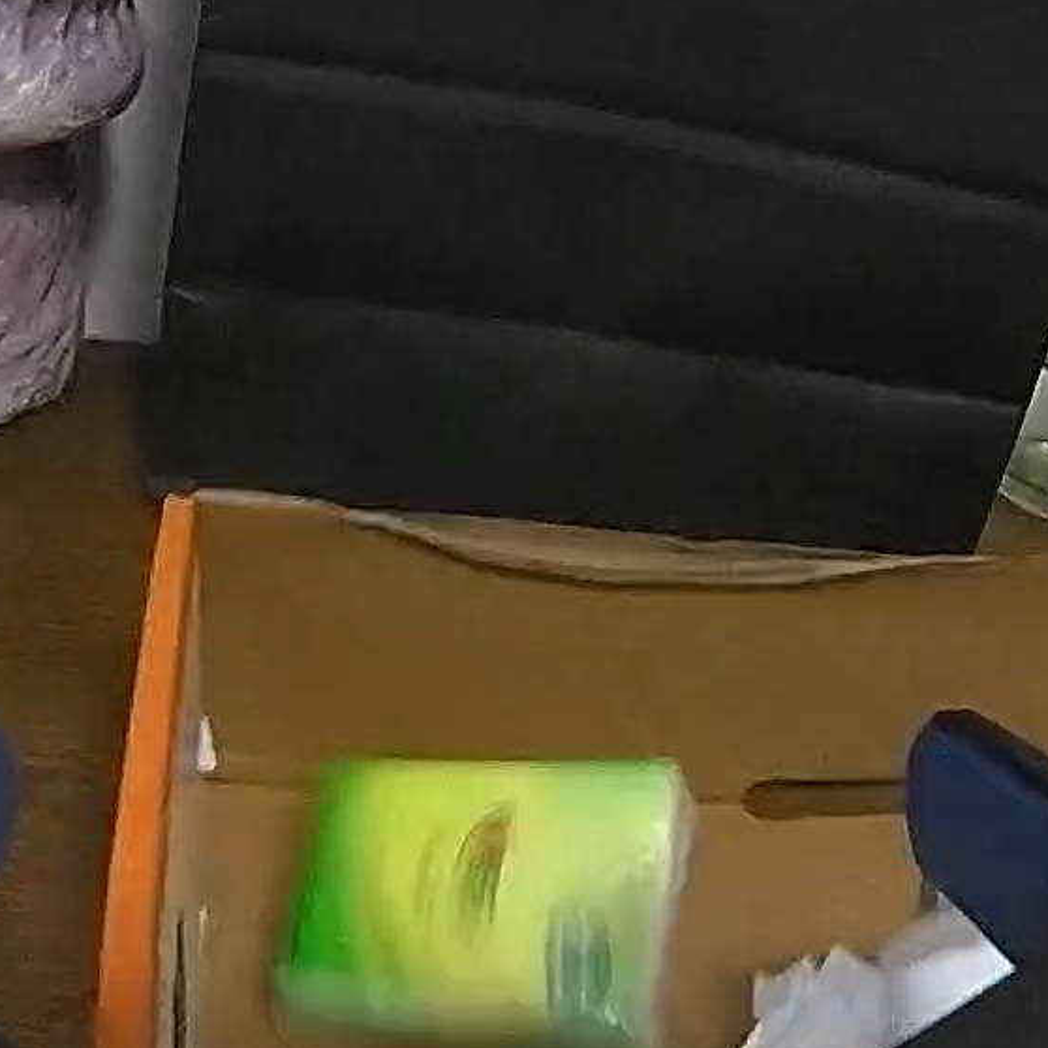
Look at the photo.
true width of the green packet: 7.1 cm
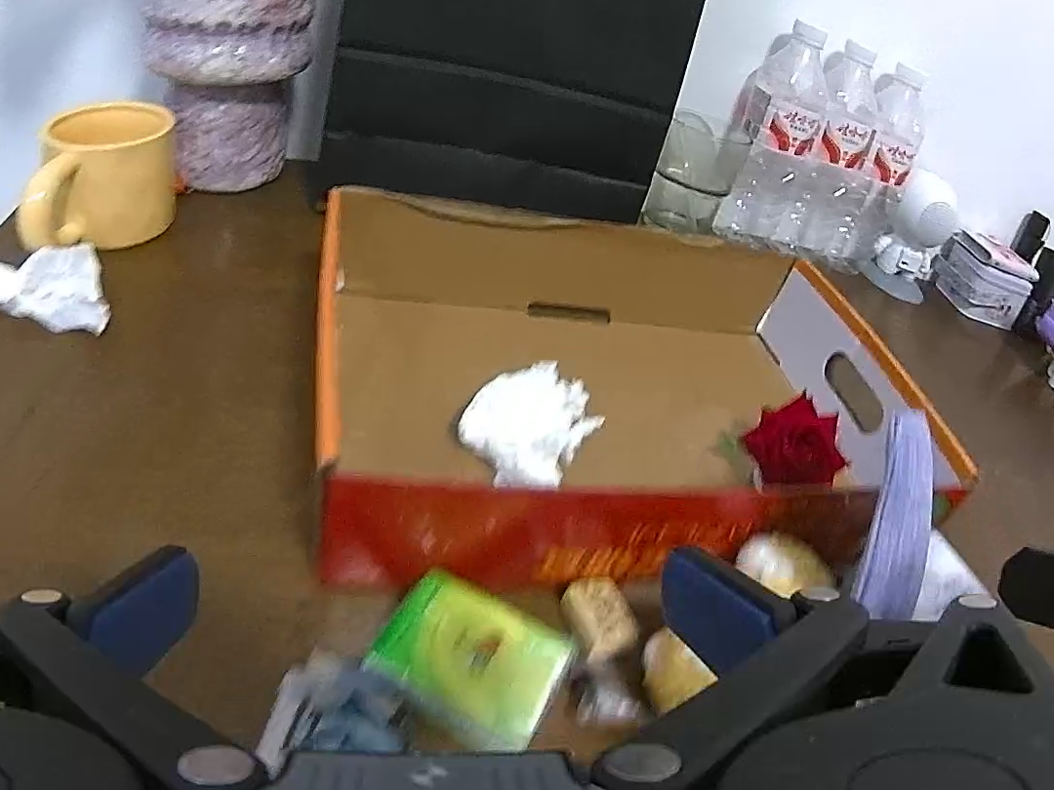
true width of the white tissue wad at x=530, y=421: 5.8 cm
